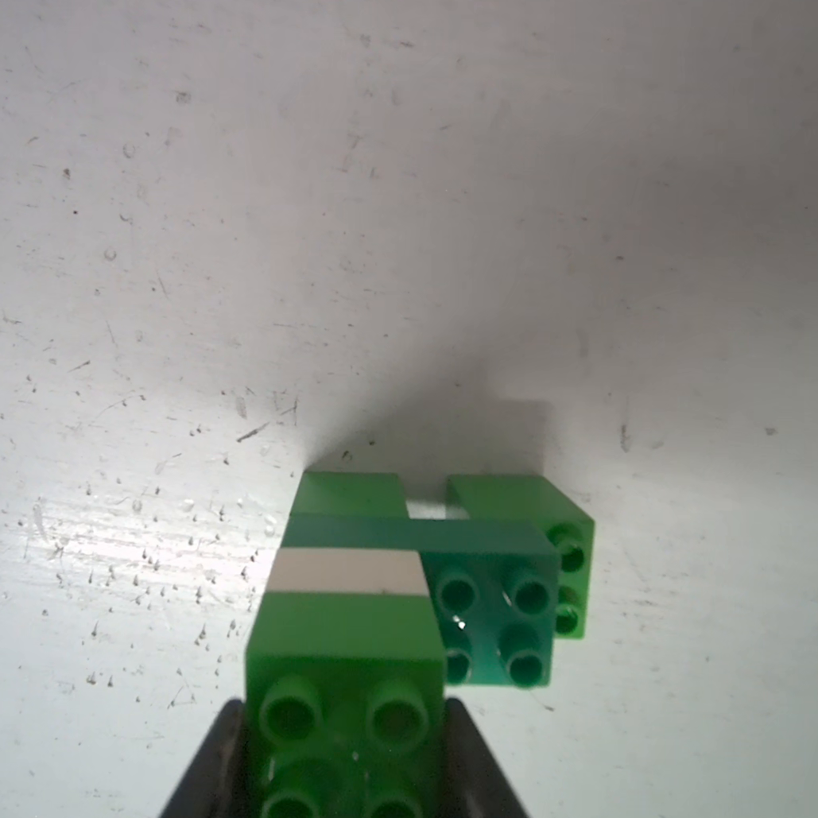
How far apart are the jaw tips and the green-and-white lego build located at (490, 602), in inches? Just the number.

1.8

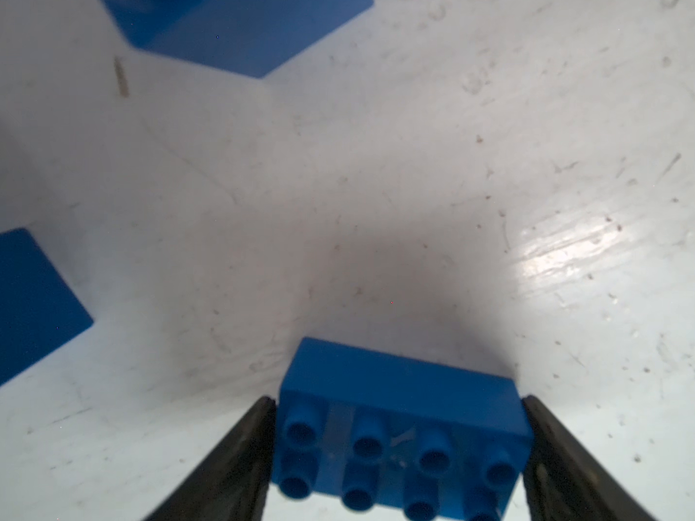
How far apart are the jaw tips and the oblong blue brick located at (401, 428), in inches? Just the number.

0.6

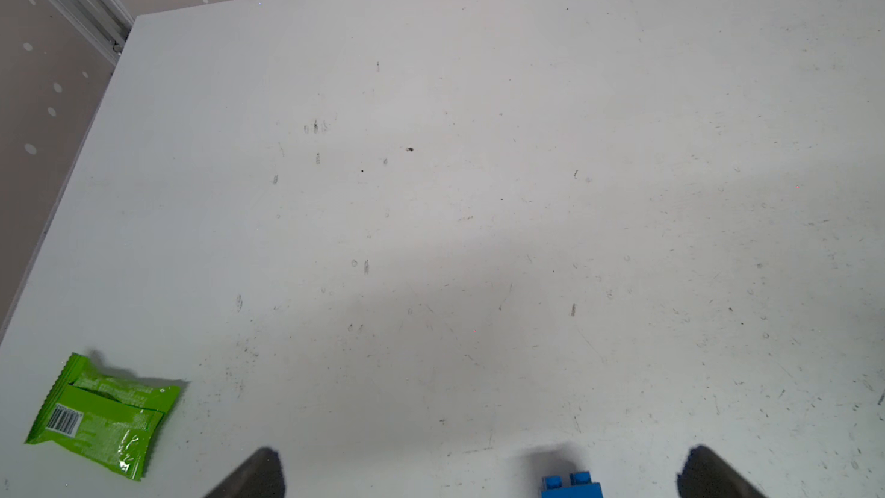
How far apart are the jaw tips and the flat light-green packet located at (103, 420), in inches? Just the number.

11.8

